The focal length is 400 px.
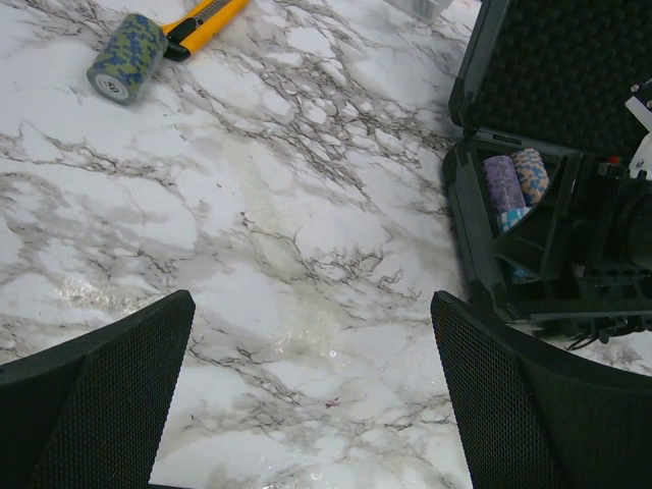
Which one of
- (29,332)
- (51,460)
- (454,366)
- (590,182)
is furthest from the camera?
(590,182)

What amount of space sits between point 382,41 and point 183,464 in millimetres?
507

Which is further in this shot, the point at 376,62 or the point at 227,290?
the point at 376,62

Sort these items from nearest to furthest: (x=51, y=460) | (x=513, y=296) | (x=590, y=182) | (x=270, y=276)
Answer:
(x=51, y=460), (x=590, y=182), (x=270, y=276), (x=513, y=296)

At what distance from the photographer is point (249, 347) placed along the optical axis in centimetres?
33.2

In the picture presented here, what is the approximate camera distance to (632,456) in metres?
0.057

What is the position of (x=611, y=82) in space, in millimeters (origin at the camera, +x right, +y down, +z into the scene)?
(349, -207, 487)

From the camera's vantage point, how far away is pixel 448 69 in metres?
0.545

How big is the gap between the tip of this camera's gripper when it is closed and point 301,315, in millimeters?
214

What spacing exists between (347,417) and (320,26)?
430mm

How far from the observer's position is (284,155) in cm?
40.0

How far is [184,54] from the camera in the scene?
1.227 ft

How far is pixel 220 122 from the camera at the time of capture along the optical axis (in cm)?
38.1

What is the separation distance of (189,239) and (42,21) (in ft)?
0.746

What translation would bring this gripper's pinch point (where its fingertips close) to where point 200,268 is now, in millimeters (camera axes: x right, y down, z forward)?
(-102, -3, 186)

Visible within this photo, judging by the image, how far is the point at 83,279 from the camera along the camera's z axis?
0.297m

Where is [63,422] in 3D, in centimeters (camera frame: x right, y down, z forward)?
(-5.2, 3.4, 7.8)

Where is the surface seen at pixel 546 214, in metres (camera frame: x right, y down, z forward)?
(0.179, -0.029, 0.328)

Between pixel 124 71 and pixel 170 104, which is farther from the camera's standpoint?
pixel 170 104

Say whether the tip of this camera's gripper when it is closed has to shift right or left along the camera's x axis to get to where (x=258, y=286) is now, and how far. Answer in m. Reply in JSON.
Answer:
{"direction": "left", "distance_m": 0.056}

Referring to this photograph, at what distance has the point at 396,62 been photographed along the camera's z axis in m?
0.506

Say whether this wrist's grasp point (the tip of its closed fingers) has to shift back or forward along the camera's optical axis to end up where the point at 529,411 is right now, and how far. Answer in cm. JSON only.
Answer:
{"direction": "back", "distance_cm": 7.0}

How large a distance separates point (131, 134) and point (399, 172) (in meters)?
0.275

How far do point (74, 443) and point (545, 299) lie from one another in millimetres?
417

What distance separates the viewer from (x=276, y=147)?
1.307 feet

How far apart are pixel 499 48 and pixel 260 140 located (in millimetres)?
266

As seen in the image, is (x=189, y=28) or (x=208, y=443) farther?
(x=189, y=28)
